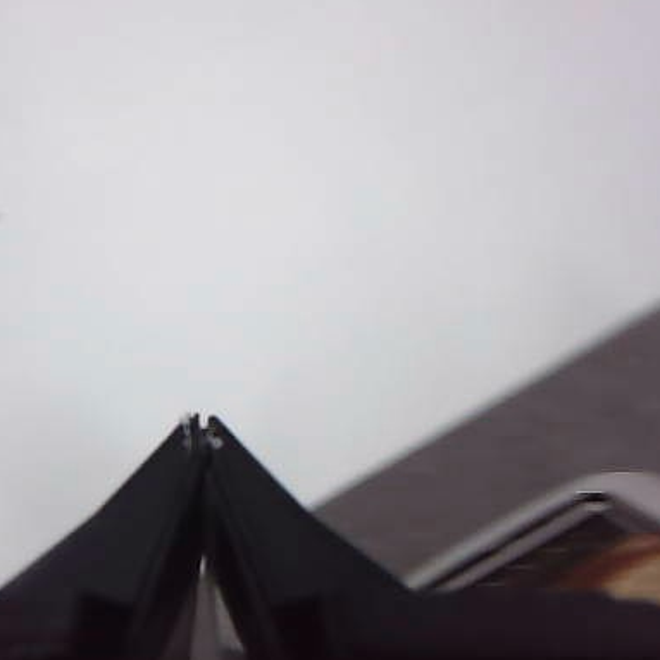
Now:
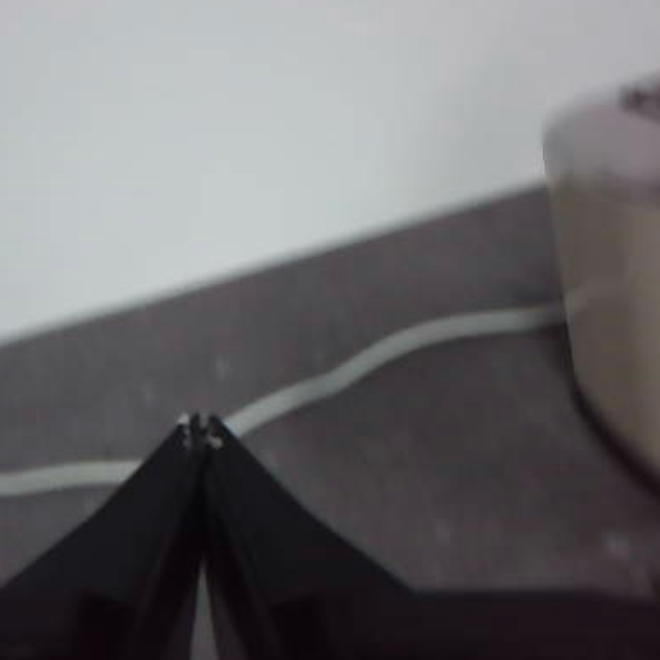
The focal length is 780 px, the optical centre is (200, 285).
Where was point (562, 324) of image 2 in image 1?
out of view
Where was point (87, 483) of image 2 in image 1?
out of view
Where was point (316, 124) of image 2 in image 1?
hidden
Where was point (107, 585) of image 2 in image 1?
on the gripper
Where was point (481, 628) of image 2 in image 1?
on the gripper
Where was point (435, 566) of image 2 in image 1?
out of view
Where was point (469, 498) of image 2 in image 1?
out of view
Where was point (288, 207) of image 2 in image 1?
hidden
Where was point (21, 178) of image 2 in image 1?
out of view
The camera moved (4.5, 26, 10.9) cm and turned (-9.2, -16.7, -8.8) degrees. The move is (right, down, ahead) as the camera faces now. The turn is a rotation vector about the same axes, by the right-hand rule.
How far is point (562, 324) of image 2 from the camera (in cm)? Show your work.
In image 1: out of view, so can't triangulate
Depth by eye ≈ 54.9 cm
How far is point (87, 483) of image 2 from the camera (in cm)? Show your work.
In image 1: out of view, so can't triangulate
Depth by eye ≈ 54.5 cm
